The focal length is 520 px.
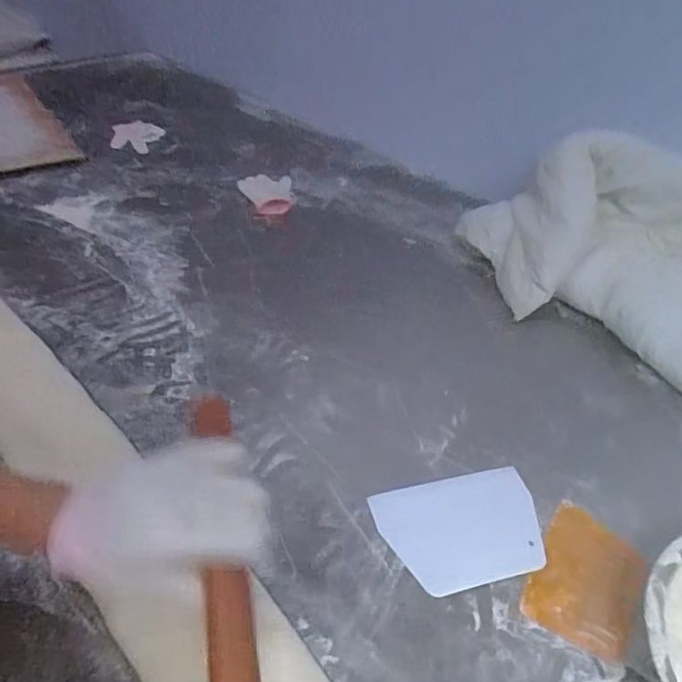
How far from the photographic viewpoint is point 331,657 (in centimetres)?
48.5

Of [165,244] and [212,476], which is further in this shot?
[165,244]

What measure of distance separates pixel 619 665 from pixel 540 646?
0.257 ft

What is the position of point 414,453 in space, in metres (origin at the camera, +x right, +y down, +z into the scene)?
(0.095, 0.145, 0.668)

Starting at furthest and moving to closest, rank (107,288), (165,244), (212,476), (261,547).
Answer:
(165,244) > (107,288) > (212,476) > (261,547)

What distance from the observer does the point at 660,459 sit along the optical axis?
689 mm

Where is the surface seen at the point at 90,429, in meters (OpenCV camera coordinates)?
(-0.316, 0.111, 0.660)

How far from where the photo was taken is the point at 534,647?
1.648ft

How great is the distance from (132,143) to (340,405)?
0.988m

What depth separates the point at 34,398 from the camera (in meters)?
0.690

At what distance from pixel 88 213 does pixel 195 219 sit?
0.694 ft

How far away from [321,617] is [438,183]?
0.934m

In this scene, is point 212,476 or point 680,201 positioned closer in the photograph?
point 212,476

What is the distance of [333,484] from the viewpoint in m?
0.626

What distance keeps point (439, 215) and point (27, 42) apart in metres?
1.638

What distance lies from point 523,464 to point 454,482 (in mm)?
99

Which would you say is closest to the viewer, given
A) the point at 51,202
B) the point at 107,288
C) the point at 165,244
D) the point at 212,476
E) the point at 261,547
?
the point at 261,547

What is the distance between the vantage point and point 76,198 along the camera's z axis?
1094 mm

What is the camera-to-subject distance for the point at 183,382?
72.2cm

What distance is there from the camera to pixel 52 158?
1153mm

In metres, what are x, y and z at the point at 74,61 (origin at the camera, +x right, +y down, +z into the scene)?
(-0.879, -0.924, 1.722)

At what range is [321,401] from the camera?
72.1 cm

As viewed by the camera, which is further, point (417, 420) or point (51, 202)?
point (51, 202)
